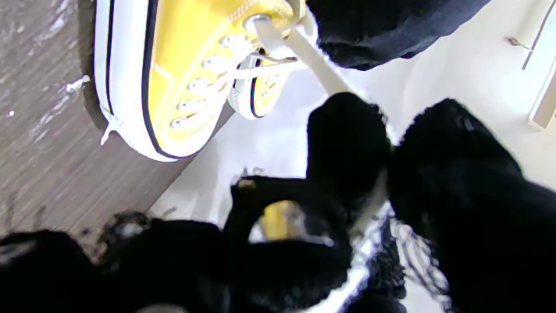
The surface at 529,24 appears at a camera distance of 29 inches.
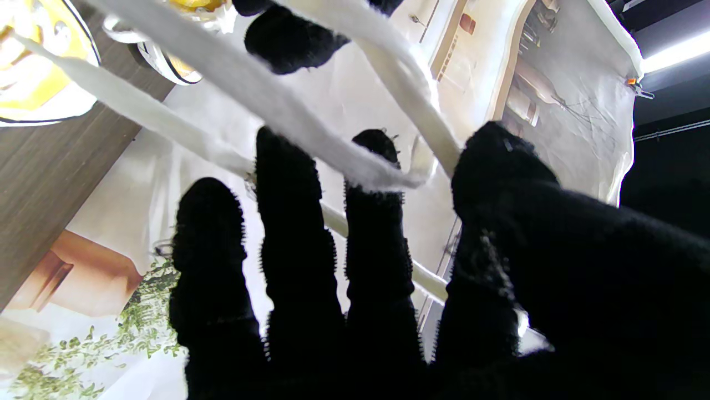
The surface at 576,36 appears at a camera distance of 35 inches.
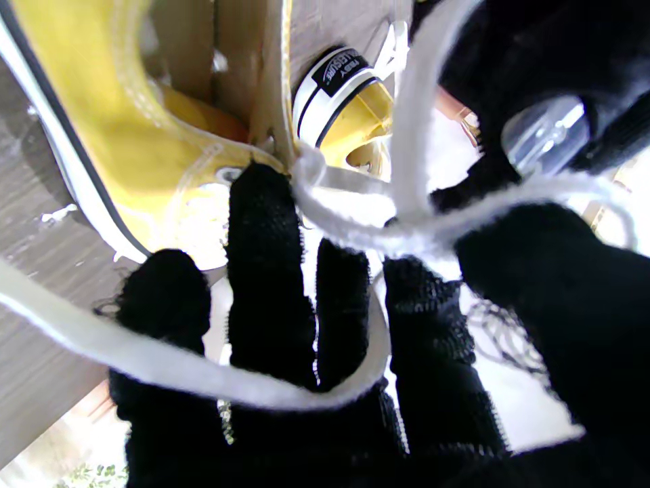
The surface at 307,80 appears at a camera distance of 9 inches.
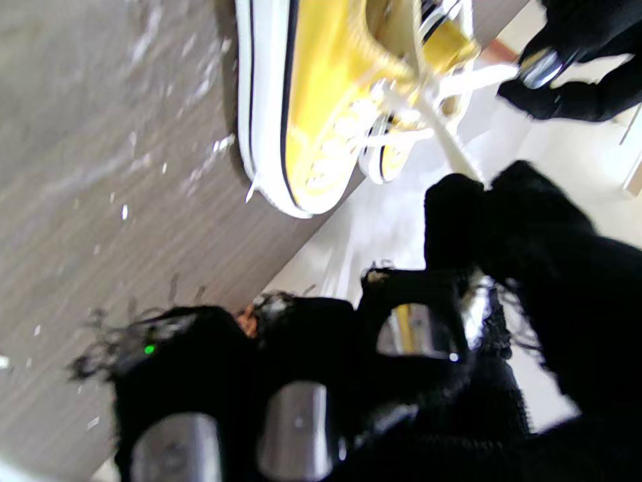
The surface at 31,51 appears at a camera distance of 4 inches.
